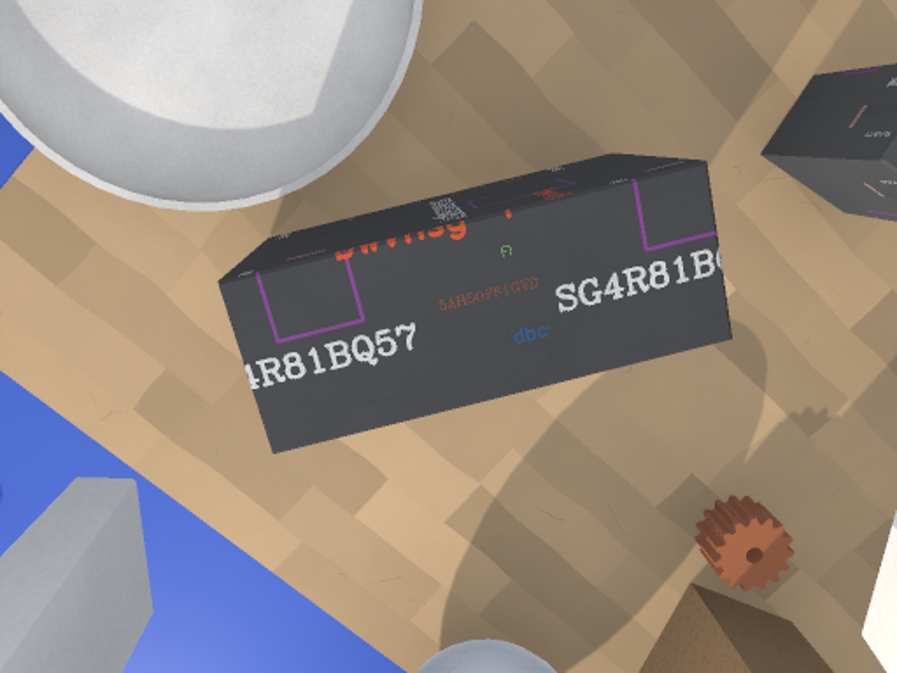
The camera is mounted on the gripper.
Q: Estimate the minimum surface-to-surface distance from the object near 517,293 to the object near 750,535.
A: 8.8 centimeters
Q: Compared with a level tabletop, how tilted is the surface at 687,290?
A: 0°
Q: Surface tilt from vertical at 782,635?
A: 0°
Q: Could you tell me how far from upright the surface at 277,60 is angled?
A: 90°
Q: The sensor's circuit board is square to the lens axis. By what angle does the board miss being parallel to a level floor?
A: 15°
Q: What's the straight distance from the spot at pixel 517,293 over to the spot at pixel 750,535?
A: 14.7 centimeters
